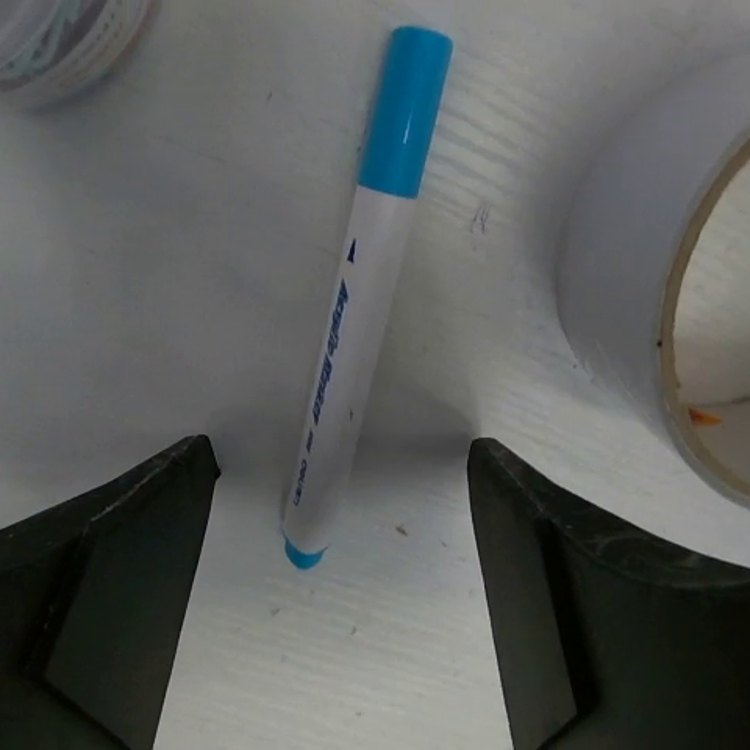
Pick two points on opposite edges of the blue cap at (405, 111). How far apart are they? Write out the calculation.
Actual span ≈ 1.2 cm
Edges: (375, 104), (436, 118)
Apparent span = √((436 − 375)² + (118 − 104)²) = 63 px
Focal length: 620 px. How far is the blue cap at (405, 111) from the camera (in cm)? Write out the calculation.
Distance from the camera = focal length × actual span / apparent span = 620 × 1.2 / 63 = 11.8 cm
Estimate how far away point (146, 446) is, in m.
0.149
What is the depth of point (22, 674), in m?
0.068
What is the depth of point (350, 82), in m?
0.122
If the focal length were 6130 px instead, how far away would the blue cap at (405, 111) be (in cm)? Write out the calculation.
Distance from the camera = focal length × actual span / apparent span = 6130 × 1.2 / 63 = 116.8 cm
